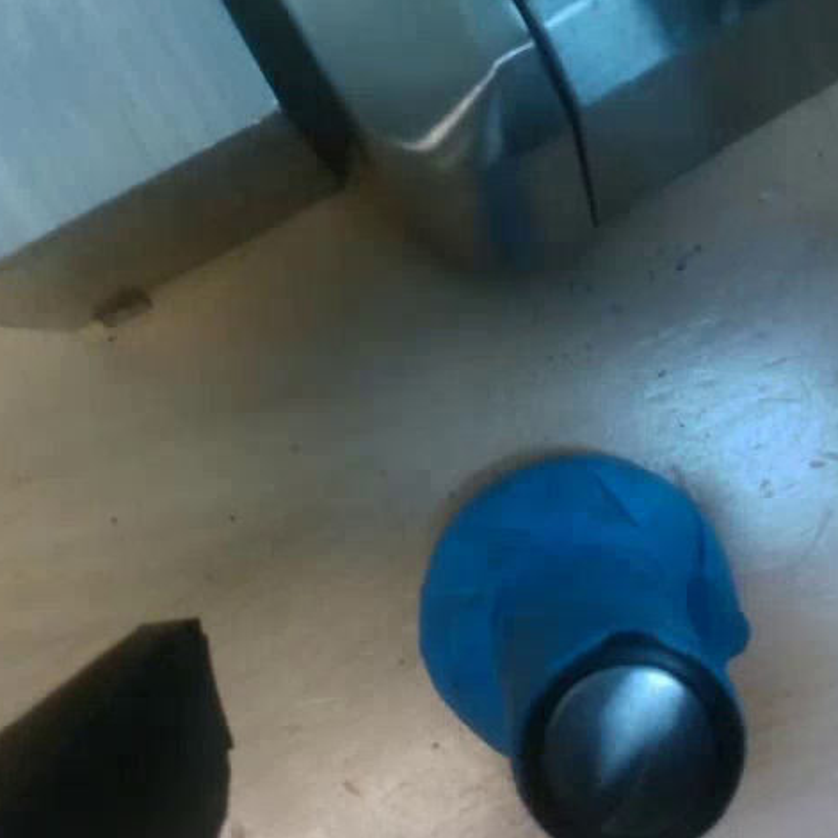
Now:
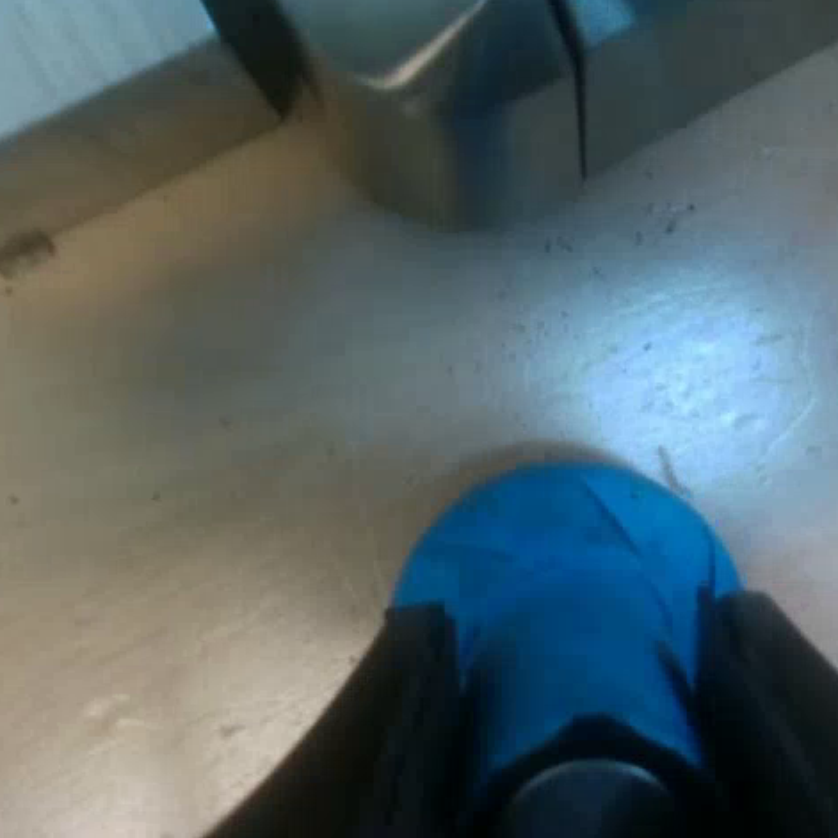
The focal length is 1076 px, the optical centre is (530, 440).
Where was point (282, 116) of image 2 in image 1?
[340, 178]
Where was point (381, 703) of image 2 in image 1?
on the gripper
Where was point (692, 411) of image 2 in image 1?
[703, 432]
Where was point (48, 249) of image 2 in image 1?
[145, 302]
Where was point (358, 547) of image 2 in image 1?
[408, 556]
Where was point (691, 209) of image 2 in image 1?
[698, 250]
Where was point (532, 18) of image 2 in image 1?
[536, 88]
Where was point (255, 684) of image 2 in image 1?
[319, 681]
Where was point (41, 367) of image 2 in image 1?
[136, 402]
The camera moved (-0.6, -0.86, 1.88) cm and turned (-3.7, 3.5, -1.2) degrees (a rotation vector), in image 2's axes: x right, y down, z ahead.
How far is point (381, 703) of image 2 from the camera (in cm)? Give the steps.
In image 1: it moves with the camera, so can't triangulate
Estimated depth ≈ 9.4 cm
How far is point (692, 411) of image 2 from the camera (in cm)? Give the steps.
In image 1: (703, 432)
Lens distortion: small
Corrected for the turn = (703, 432) rotated by (3.7, -3.5, 1.2) degrees = (637, 366)
Disparity in x = 637 - 692 = -55 px
Pixels from centre = 637 - 530 = 107 px
Depth = (focal length * move right - pixels from centre * move ahead) / disparity = (1076 * (-0.6) - 107 * 1.88) / (-55) = (-645.6 - 201.16) / (-55) = -846.76 / (-55) = 15.4 cm
